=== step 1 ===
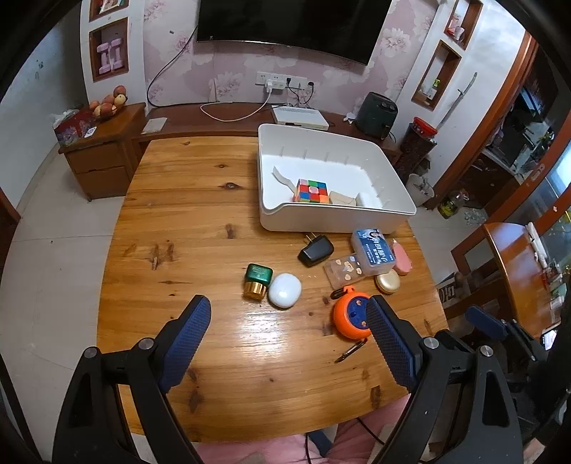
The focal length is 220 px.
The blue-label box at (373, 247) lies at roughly 36.4 cm from the camera.
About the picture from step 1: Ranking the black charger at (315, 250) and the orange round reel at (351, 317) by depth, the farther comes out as the black charger.
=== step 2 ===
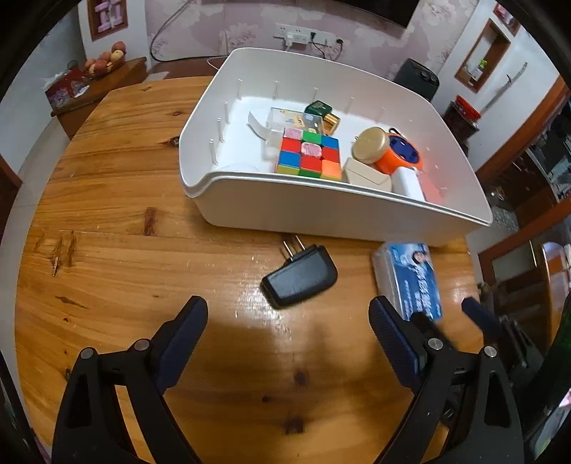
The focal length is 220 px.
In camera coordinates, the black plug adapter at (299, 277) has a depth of 16.7 cm.
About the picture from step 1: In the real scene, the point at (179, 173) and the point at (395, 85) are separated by 164.2 cm, point to point.
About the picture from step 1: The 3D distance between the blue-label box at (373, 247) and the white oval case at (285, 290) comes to 17.3 cm.
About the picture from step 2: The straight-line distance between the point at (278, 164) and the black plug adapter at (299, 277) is 8.9 cm.
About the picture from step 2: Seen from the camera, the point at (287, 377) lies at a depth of 15.4 cm.
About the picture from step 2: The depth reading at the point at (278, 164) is 16.6 cm.
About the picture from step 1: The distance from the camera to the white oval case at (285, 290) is 31.1 cm.
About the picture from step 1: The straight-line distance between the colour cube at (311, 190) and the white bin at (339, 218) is 7.2 cm.
